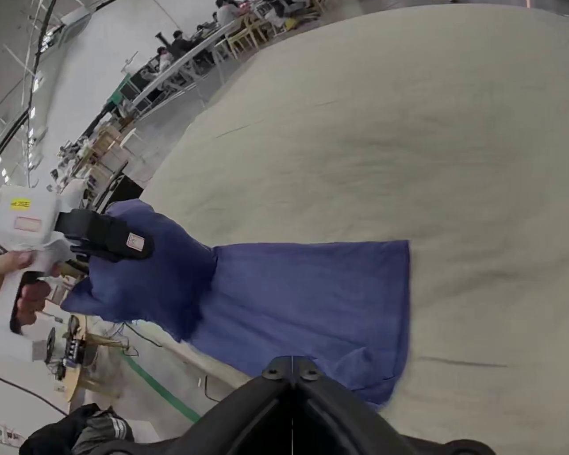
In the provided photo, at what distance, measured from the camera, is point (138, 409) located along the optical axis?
3.105 feet

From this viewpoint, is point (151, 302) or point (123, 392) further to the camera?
point (123, 392)

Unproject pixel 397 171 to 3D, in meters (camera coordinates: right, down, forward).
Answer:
(0.166, -0.085, 0.344)

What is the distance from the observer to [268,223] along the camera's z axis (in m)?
0.418

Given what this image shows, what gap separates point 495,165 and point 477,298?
196 millimetres

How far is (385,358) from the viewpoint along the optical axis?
21.6 centimetres

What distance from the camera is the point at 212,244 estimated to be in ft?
1.531

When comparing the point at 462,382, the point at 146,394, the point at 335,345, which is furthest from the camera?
the point at 146,394

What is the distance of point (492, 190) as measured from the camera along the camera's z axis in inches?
9.93

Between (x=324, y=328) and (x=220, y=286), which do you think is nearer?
(x=324, y=328)

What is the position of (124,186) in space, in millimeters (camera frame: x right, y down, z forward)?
(-1148, -317, 1571)

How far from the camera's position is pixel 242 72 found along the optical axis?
112.7 centimetres

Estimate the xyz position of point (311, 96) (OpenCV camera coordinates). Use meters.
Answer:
(0.068, -0.341, 0.597)

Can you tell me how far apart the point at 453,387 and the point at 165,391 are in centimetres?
123.8

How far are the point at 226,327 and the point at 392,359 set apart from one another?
8.69 inches

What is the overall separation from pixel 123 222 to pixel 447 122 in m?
0.518

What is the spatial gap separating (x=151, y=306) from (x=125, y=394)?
1342mm

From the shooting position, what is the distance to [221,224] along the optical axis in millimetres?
487

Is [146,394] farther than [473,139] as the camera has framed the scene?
Yes

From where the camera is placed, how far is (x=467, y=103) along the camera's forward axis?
1.123ft

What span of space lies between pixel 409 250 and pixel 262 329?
8.16 inches

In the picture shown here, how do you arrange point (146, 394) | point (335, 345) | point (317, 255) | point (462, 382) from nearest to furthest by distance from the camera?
point (462, 382), point (335, 345), point (317, 255), point (146, 394)

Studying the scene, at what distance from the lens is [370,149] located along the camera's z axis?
15.54 inches
